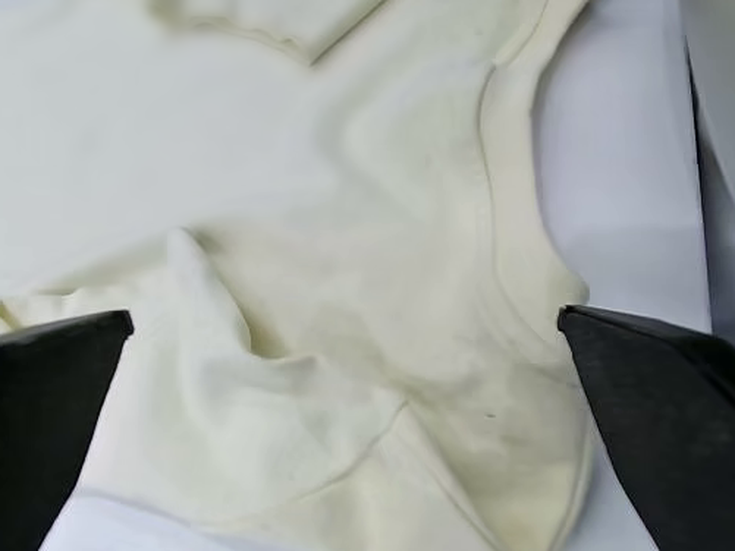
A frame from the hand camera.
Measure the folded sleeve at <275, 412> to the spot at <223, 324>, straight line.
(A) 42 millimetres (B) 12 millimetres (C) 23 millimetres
A
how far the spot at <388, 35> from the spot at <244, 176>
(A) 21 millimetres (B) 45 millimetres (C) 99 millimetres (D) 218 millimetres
C
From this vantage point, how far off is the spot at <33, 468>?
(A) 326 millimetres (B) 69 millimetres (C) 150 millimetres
B
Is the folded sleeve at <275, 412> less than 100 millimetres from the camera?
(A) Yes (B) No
B
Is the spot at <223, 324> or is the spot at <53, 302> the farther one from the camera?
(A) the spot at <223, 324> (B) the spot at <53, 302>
B
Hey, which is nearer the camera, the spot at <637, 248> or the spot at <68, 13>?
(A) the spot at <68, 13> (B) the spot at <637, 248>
B
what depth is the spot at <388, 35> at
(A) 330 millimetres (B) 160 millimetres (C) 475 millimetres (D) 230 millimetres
D
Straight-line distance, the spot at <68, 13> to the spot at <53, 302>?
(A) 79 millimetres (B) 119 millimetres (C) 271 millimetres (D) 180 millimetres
C
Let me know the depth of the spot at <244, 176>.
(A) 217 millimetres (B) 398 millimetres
A
